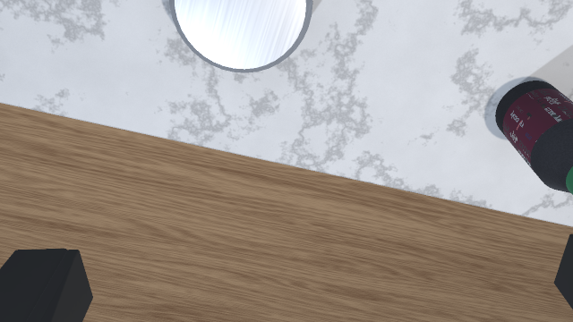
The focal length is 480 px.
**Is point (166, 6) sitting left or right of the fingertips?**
left

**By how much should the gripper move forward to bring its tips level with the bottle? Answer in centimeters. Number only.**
19.7

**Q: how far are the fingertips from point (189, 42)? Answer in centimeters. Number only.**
23.4

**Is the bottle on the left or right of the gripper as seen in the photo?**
right

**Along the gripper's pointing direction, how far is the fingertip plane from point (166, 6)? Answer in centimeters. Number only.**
25.9

